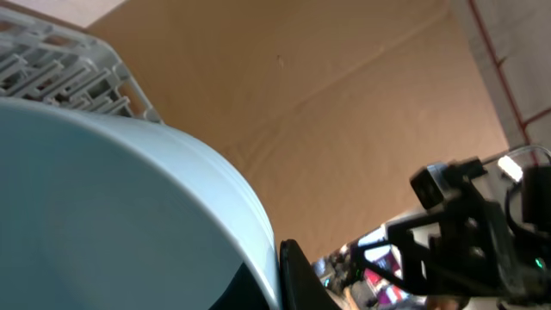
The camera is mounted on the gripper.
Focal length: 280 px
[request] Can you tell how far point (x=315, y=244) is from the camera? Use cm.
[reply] That's 78.5 centimetres.
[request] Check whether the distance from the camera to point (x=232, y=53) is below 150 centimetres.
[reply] Yes
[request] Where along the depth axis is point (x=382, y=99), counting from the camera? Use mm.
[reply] It's about 700 millimetres away.
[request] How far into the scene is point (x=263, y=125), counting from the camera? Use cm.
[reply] I'd estimate 71.3 centimetres.
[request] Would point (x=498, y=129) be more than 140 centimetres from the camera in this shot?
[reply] No
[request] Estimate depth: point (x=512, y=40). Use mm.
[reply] About 2589 millimetres.
